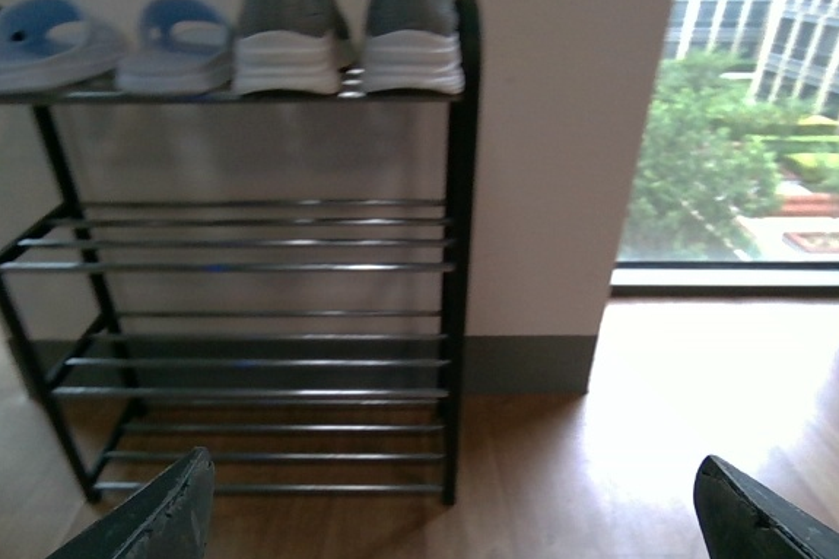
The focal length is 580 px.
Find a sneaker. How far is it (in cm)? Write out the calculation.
Position in the image: (295, 44)
Edges: (238, 37), (349, 37)
Size in the image = 349 - 238 = 111 px
True size ≈ 9.0 cm
Distance = focal length × true size / size in the image = 580 × 9.0 / 111 = 47.0 cm
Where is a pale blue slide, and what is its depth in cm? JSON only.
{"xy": [48, 44], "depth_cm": 49.3}
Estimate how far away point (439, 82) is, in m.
0.452
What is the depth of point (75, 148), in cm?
70.4
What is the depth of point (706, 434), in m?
0.843
